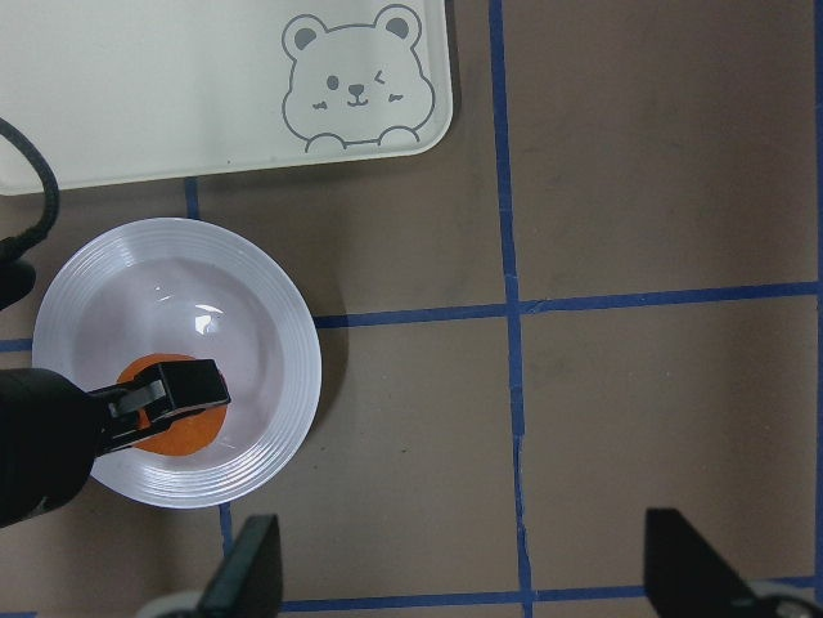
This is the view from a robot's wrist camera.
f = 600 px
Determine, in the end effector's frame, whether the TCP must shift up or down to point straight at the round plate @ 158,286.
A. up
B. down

A.

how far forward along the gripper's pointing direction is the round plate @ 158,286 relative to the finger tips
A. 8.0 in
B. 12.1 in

B.

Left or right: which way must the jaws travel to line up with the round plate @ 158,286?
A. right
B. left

B.

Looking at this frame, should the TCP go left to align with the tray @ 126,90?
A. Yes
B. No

A.

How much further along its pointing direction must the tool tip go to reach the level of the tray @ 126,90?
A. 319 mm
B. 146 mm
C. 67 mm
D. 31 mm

A.

